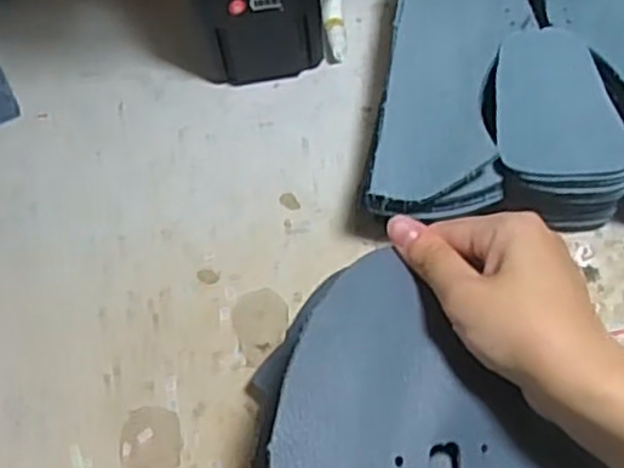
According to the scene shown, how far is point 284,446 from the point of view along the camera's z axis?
311mm

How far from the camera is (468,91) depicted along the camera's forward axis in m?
0.42

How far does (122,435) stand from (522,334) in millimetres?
200

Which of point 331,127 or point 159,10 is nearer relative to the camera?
point 331,127

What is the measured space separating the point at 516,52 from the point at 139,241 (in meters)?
0.23

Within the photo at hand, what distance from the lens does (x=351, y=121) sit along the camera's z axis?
479 mm

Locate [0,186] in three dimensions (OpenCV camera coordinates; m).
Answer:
(-0.191, -0.029, 0.475)

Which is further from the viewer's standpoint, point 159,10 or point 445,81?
point 159,10

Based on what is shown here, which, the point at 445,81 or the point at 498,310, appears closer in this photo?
the point at 498,310

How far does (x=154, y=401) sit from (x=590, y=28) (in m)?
0.31

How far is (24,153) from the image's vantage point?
487mm

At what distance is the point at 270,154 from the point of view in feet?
1.54

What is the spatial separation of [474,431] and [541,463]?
0.103ft

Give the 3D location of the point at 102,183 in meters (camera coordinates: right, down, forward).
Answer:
(-0.127, -0.031, 0.471)

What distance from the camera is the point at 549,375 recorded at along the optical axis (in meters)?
0.30

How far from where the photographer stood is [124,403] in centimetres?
39.5

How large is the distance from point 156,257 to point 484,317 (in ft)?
0.65

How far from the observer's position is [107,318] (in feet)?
1.38

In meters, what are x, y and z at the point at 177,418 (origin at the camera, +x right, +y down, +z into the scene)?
(-0.066, 0.090, 0.389)

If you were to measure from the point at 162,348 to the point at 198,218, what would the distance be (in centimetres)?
8.1

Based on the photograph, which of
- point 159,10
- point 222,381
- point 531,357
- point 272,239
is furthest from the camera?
point 159,10

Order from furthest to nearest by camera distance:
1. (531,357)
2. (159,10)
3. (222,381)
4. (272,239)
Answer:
(159,10)
(272,239)
(222,381)
(531,357)

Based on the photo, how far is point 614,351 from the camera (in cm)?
31.2
